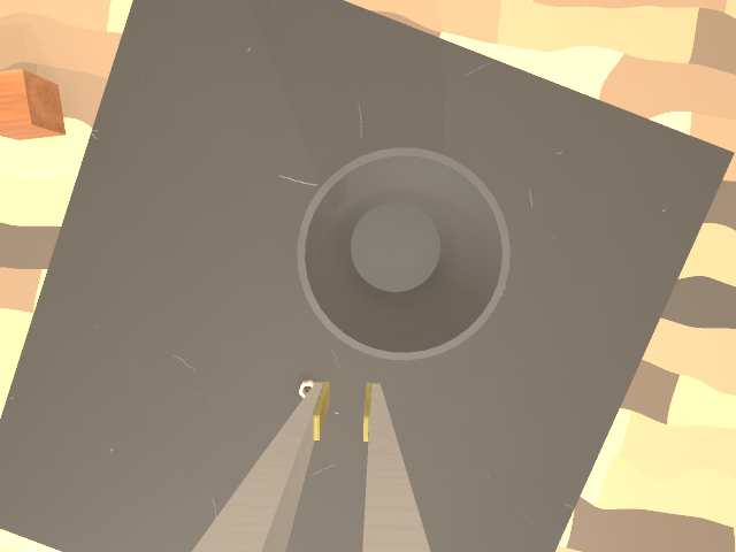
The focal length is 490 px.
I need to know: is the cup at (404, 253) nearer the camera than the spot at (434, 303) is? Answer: No
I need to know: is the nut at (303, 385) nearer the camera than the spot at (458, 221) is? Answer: No
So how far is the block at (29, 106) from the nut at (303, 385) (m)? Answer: 0.207m
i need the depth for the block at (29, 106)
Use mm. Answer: 253mm
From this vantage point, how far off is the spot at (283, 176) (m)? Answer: 0.280m
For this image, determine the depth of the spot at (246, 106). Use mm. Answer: 276mm
